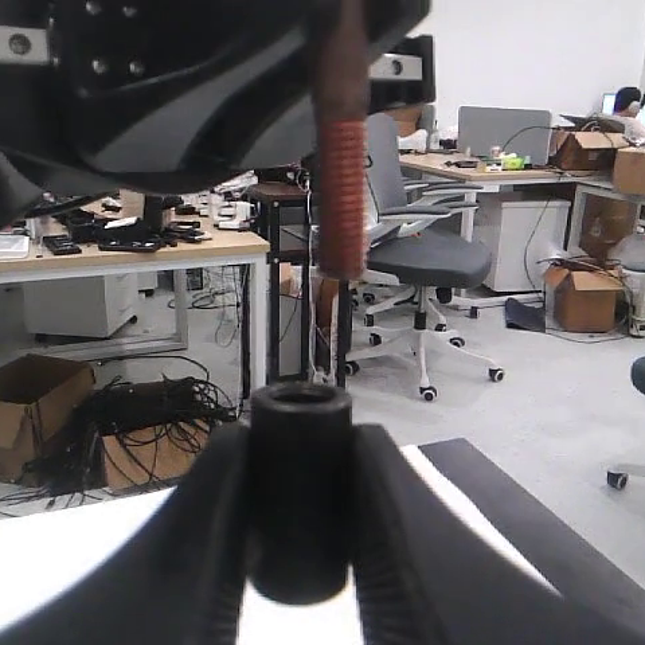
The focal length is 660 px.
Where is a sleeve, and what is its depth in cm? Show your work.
Position in the image: (298, 511)
Endpoints: (294, 605), (304, 382)
Apparent span = √((304 − 294)² + (605 − 382)²) = 223 px
Physical span ≈ 3.5 cm
Depth = focal length × physical span ÷ apparent span = 660 × 3.5 ÷ 223 = 10.4 cm
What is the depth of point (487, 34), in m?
4.382
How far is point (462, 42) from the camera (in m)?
4.363
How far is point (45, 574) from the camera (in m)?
0.585
